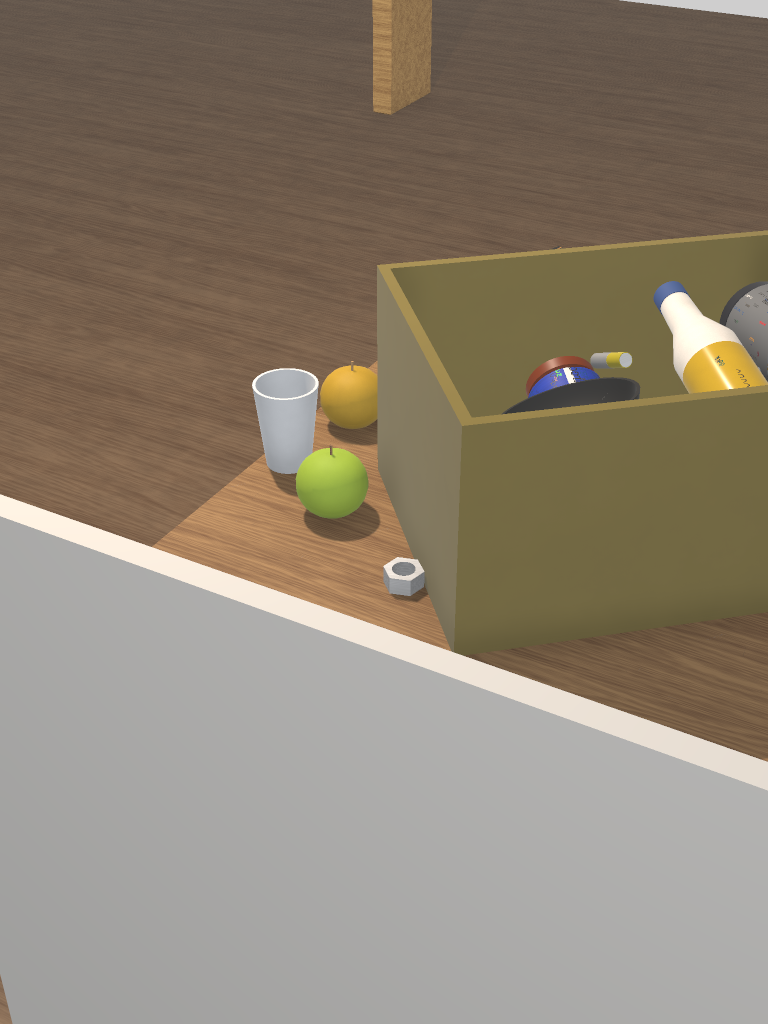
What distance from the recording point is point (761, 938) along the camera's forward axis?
0.73m

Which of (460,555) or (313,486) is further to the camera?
(313,486)

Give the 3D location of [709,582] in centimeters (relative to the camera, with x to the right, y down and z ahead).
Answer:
(27.2, 5.9, 112.1)

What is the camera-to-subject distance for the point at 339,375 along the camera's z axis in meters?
1.39

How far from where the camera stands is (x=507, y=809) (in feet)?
2.55

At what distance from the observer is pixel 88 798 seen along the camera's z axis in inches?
39.37

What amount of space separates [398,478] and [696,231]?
2.46 m

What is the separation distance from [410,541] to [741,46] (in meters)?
4.33

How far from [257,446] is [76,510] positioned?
378 millimetres

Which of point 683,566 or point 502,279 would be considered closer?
point 683,566

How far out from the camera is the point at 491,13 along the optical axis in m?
5.38

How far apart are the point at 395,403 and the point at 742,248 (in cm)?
37.5

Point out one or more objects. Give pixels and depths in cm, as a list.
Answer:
- battery (611, 360): 120.4 cm

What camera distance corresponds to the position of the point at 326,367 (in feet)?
9.34

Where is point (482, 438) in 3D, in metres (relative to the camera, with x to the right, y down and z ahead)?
(0.073, -0.054, 0.993)

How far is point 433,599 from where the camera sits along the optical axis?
1.16 metres

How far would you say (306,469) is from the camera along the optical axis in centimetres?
124.6
